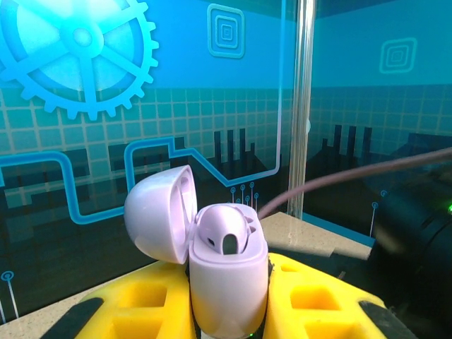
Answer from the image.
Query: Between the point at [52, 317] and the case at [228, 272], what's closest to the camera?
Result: The case at [228, 272].
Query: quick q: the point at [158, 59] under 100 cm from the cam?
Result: Yep.
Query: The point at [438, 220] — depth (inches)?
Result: 5.1 in.
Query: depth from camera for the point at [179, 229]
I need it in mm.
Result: 70 mm.
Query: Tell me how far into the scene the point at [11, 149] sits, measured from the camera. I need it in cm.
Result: 45.2 cm.
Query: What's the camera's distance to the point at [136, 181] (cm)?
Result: 60.0 cm.
